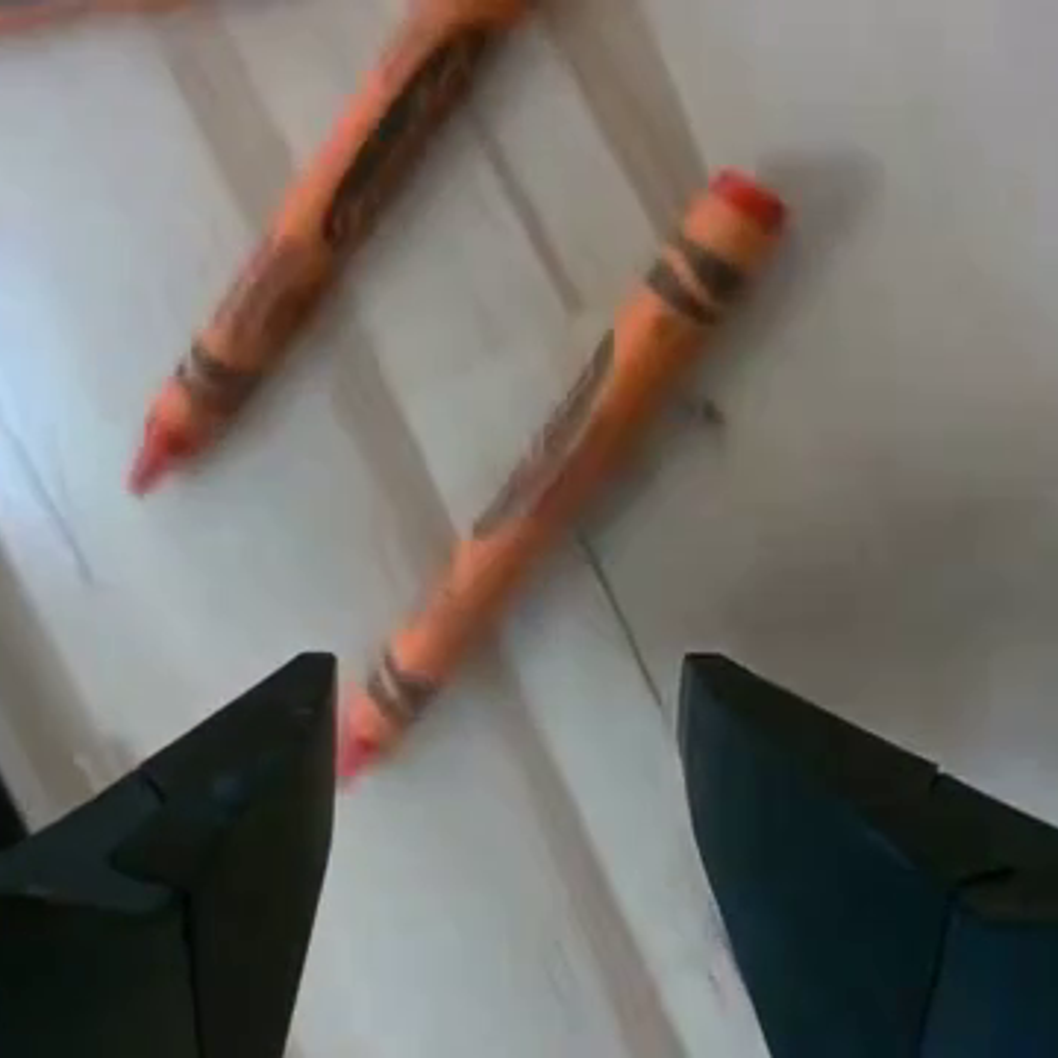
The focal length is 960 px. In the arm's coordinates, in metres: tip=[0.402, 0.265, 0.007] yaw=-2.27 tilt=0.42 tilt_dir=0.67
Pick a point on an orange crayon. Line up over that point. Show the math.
Orange crayon: pixel (553, 471)
Where the gripper would land: (542, 676)
Offset right in the image ≈ 0.002 m
Offset up in the image ≈ 0.026 m
Image right, in the arm's axes = (cos(yaw), sin(yaw)) = (cos(-2.27), sin(-2.27)) = (-0.644, -0.765)
Image up, in the arm's axes = (-sin(yaw), cos(yaw)) = (0.765, -0.644)
Move = offset right × image right + offset up × image up = 0.002 × (-0.644, -0.765) + 0.026 × (0.765, -0.644) = (0.019, -0.018) m
Goal = tip + move = (0.402, 0.265) + (0.019, -0.018) = (0.421, 0.247) m
Distance to move = √(0.019² + (-0.018)²) = 0.026 m
Already lined up (within 0.02 m)? 0.026 ≥ 0.02, so no
